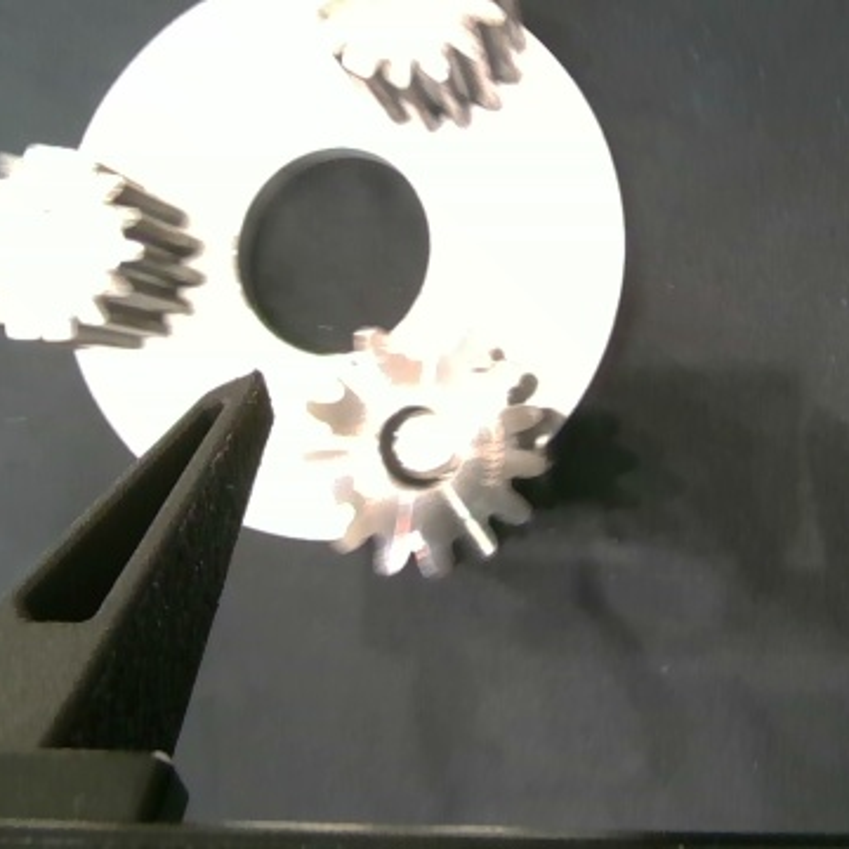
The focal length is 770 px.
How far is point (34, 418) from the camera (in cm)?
19.6
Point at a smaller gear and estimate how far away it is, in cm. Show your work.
Pixel: (76, 248)
Endpoints: (68, 340), (83, 157)
Span in pixels = √((83 − 68)² + (340 − 157)²) = 184 px
Actual span ≈ 3.7 cm
Depth = focal length × actual span / span in pixels = 770 × 3.7 / 184 = 15.5 cm
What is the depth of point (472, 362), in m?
0.15
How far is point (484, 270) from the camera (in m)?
0.17
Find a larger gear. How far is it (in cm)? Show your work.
Pixel: (428, 420)
Endpoints: (312, 452), (543, 452)
Span in pixels = 543 − 312 = 231 px
Actual span ≈ 4.5 cm
Depth = focal length × actual span / span in pixels = 770 × 4.5 / 231 = 15.0 cm
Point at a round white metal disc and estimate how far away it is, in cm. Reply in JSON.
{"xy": [234, 97], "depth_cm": 18.1}
